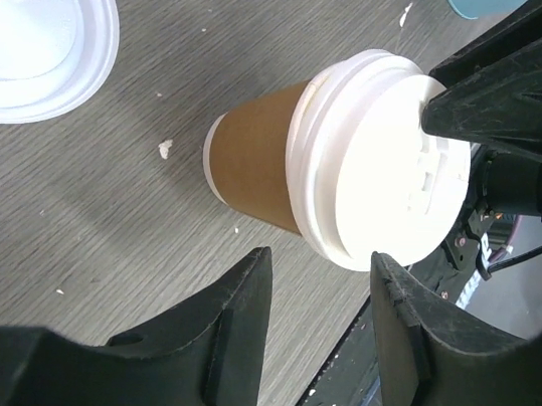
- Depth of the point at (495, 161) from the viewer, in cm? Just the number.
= 40.9
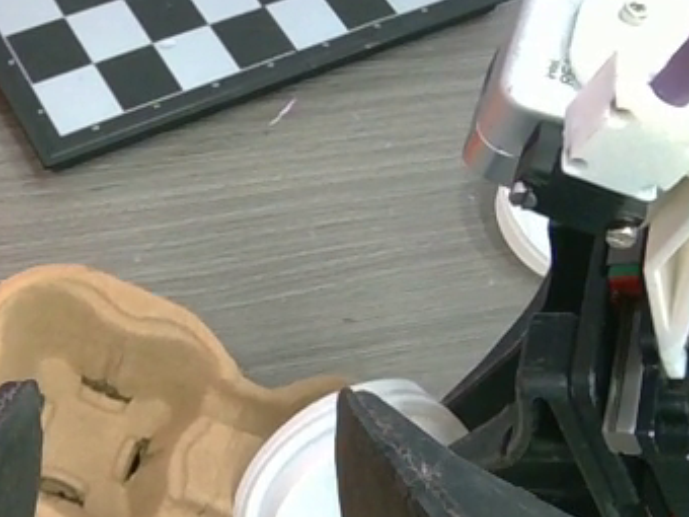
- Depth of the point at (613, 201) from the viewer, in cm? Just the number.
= 17.8
